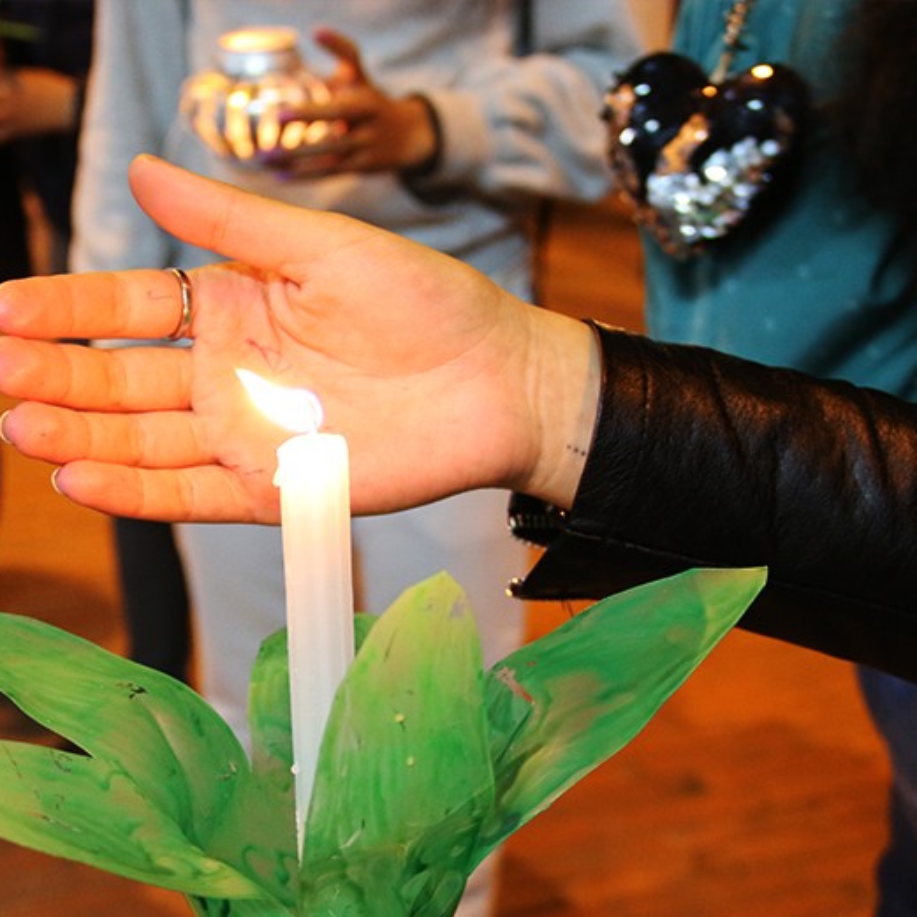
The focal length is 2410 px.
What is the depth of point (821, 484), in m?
0.94
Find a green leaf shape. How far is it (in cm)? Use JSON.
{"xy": [368, 821], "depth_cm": 76.8}
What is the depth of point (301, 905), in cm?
77.6
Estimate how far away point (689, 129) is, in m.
1.08
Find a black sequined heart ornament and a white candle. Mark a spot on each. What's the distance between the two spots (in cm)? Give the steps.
Black sequined heart ornament: at (701, 145), depth ≈ 107.1 cm
White candle: at (312, 571), depth ≈ 77.3 cm
Difference in the image plane ≈ 25.5 cm
Depth difference = 107.1 - 77.3 = 29.8 cm
Straight-line distance = √(difference in the image plane² + depth difference²) = √(25.5² + 29.8²) = 39.2 cm
